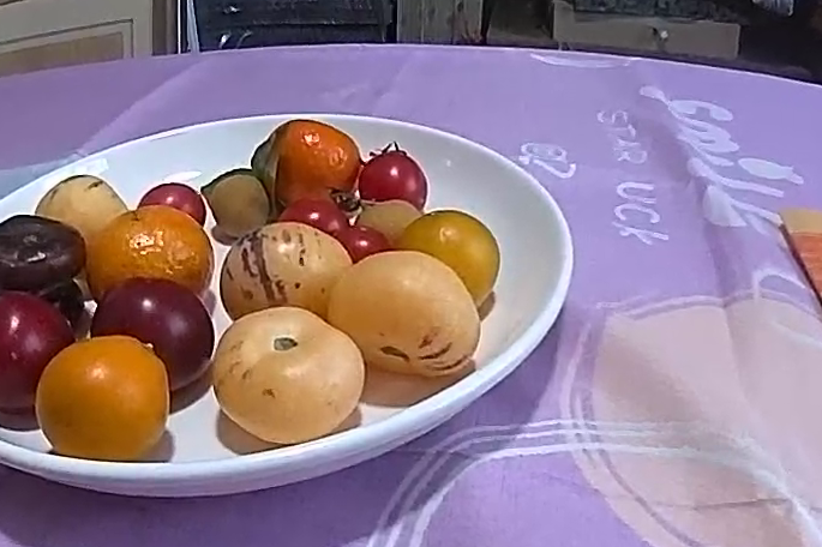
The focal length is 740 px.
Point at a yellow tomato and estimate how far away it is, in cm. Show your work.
Location: (456, 239)
Opposite edges: (417, 218), (497, 276)
Apparent span = sqrt((497 - 417)**2 + (276 - 218)**2) = 99 px
Actual span ~ 3.4 cm
Depth = focal length * actual span / apparent span = 740 * 3.4 / 99 = 25.4 cm
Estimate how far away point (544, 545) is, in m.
0.194
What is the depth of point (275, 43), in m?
1.323
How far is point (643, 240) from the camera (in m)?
0.324
